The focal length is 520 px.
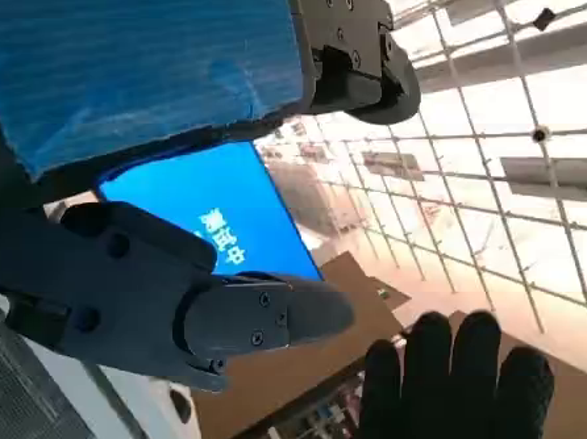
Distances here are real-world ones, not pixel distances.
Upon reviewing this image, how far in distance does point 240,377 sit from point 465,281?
2.35 m

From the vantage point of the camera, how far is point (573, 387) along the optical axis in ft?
9.04

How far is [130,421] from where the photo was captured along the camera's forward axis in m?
1.08

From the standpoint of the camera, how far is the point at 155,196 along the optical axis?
1.10 m

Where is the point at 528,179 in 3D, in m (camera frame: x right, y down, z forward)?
(1.686, -0.288, 3.650)

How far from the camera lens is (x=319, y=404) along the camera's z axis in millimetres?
3415

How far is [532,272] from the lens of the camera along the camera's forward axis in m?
3.98

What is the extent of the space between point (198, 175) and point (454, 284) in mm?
4141

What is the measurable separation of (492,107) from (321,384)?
232.5cm

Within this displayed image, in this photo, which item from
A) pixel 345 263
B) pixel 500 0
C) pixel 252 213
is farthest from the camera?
pixel 345 263

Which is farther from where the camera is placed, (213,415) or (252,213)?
(213,415)

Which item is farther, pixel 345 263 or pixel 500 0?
pixel 345 263

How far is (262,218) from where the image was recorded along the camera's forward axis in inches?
47.21

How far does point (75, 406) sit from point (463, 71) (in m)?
3.47

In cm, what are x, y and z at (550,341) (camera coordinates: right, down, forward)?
(183.0, 86.4, 353.4)

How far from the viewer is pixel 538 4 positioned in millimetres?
2924

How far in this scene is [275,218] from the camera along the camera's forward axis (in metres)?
1.21

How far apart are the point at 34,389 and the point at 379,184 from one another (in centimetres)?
463.8

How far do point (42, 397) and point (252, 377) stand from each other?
2.54m

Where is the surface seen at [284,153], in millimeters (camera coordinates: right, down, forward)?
(-93, -750, 5959)

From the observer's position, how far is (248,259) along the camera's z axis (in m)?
1.20

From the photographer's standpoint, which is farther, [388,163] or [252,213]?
[388,163]

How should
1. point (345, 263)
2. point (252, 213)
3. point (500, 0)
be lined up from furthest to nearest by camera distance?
point (345, 263)
point (500, 0)
point (252, 213)
